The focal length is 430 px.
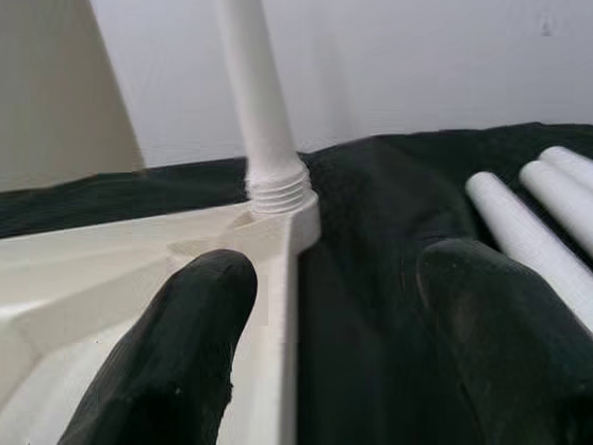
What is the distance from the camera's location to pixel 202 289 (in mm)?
77

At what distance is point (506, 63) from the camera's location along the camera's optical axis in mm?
461

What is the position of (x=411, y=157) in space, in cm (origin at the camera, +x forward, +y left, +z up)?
(46.2, -12.5, 7.1)

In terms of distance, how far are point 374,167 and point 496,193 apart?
0.139 metres

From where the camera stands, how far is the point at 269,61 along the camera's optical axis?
0.327 meters

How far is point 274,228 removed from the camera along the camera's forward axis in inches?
13.74

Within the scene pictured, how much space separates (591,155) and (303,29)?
329 mm

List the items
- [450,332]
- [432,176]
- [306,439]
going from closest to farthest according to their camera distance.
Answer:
[450,332]
[306,439]
[432,176]

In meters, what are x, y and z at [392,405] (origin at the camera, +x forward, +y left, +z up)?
(0.207, -0.047, -0.089)

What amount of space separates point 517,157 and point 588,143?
0.070 meters

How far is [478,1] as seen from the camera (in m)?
0.450

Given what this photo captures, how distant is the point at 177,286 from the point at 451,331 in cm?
5.4

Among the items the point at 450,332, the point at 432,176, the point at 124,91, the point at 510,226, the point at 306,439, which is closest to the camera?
the point at 450,332

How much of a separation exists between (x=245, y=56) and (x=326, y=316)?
0.197m

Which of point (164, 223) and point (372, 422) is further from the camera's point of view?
point (164, 223)

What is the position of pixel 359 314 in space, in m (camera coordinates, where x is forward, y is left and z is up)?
(0.271, -0.040, -0.058)

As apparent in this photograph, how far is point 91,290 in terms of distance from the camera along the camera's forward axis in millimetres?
309

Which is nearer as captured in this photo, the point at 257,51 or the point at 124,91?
the point at 257,51

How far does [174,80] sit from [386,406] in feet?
1.569

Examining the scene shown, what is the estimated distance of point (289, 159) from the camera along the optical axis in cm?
35.1

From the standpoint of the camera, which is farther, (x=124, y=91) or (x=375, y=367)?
(x=124, y=91)

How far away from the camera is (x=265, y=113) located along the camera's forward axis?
334 mm

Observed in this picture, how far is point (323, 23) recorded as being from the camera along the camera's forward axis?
48.7cm
